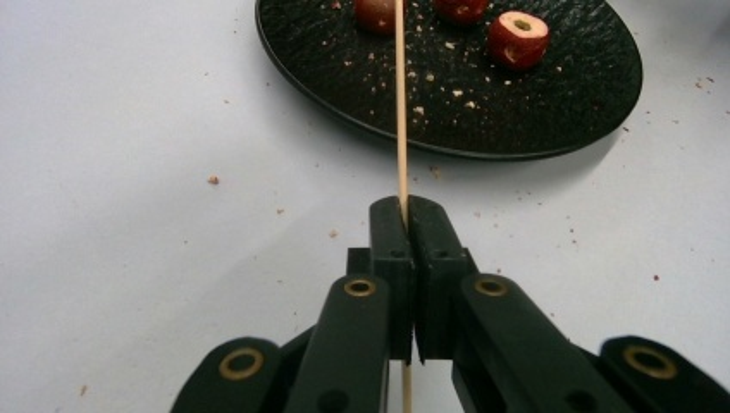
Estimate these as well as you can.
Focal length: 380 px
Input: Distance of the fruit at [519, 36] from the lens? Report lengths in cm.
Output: roughly 19 cm
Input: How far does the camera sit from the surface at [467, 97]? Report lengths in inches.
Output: roughly 7 in
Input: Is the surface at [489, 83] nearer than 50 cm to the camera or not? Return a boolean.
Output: true
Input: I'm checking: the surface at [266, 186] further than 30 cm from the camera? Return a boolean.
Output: false
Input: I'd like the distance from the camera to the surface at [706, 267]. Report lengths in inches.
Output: roughly 6 in
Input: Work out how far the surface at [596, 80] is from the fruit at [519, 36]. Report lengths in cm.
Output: roughly 5 cm
